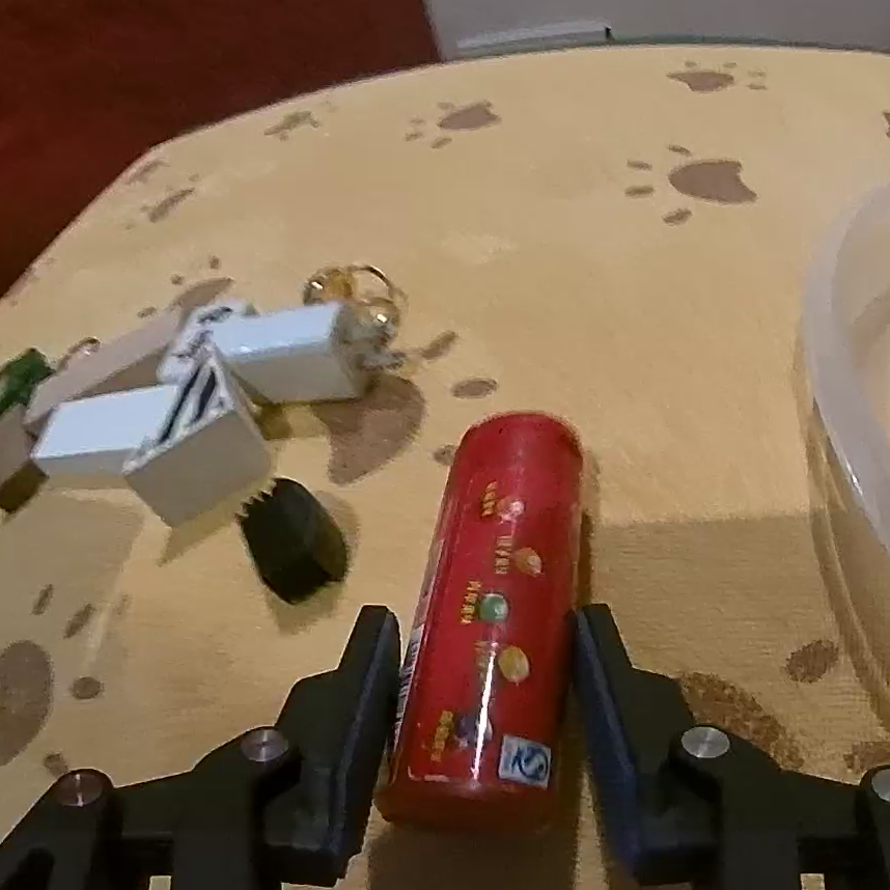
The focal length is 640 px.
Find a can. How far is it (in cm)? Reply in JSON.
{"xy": [489, 651], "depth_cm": 10.6}
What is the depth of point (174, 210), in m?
0.378
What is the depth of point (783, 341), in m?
0.183
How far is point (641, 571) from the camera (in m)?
0.148
